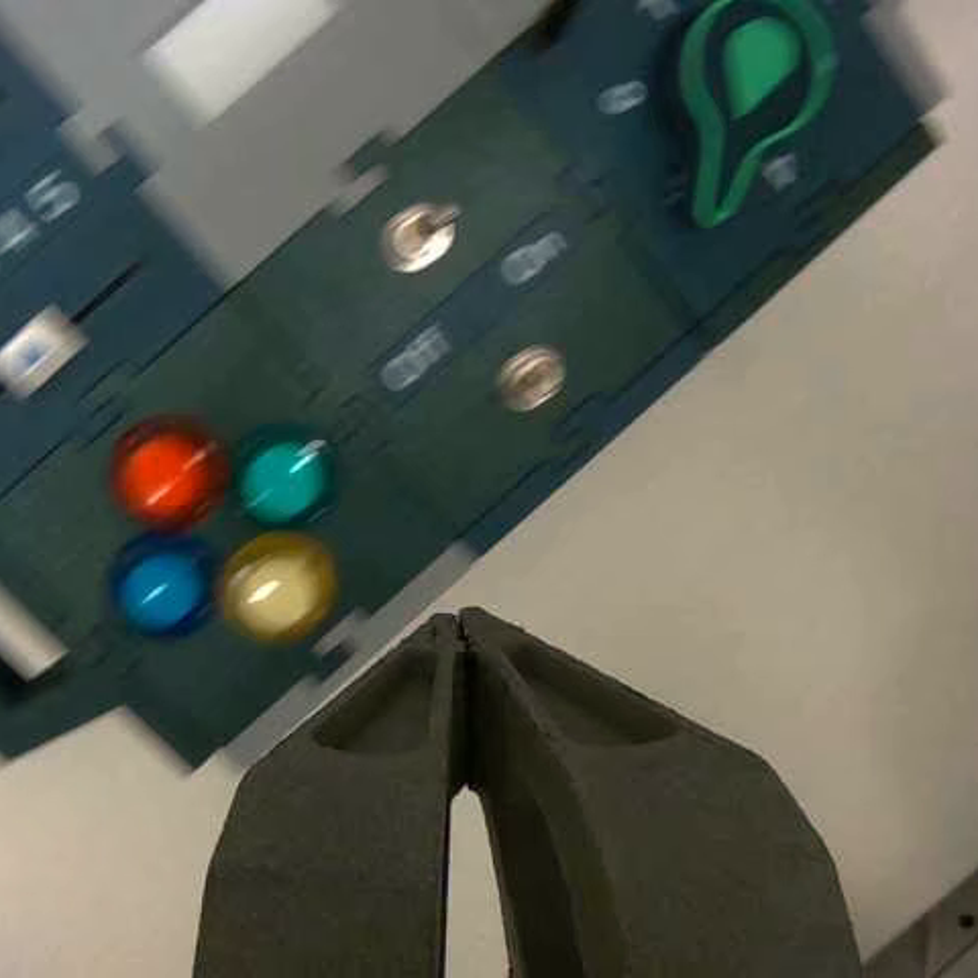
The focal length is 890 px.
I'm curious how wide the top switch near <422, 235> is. Something like 2 cm.
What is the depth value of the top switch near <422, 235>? 26 cm from the camera.
